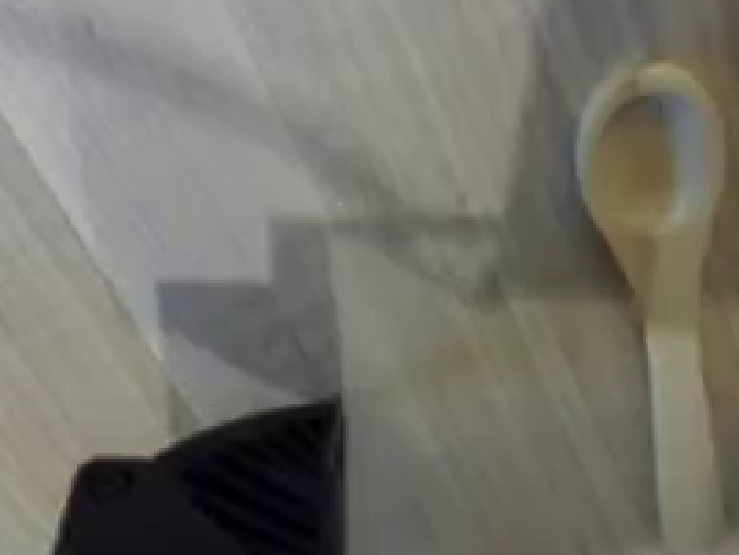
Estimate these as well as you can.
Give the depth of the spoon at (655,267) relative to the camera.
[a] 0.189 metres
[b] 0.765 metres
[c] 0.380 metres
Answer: a
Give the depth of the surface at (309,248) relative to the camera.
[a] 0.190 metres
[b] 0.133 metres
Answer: a
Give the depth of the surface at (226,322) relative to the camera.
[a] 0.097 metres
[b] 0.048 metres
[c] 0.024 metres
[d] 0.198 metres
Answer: d
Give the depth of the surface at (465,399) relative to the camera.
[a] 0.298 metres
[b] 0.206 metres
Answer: b
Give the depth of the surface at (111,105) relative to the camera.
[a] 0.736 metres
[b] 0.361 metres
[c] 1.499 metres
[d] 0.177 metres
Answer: d
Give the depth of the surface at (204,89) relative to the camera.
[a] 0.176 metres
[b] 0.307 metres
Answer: a
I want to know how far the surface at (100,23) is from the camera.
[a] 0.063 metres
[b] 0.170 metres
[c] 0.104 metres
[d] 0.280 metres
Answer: b
